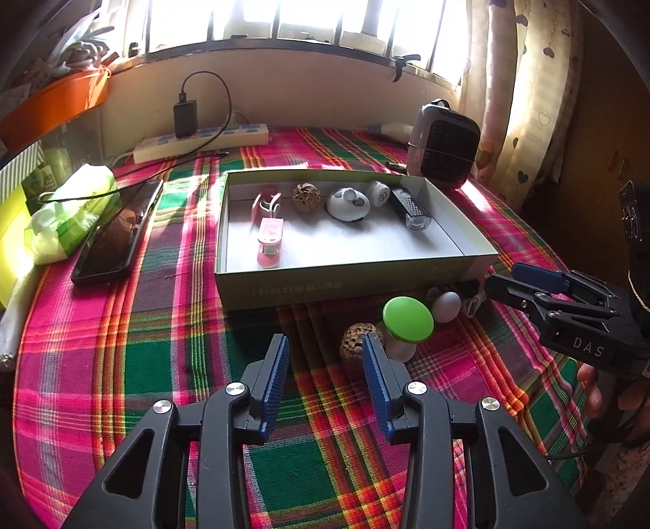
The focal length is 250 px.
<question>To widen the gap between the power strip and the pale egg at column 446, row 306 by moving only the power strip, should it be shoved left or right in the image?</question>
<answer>left</answer>
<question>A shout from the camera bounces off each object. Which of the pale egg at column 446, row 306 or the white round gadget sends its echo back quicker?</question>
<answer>the pale egg</answer>
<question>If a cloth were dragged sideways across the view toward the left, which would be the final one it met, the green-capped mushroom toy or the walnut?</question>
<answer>the walnut</answer>
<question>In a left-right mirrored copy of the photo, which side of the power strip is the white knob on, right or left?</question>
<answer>left</answer>
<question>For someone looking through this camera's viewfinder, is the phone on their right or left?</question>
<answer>left</answer>
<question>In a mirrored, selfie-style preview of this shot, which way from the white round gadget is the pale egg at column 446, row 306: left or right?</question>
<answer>left</answer>
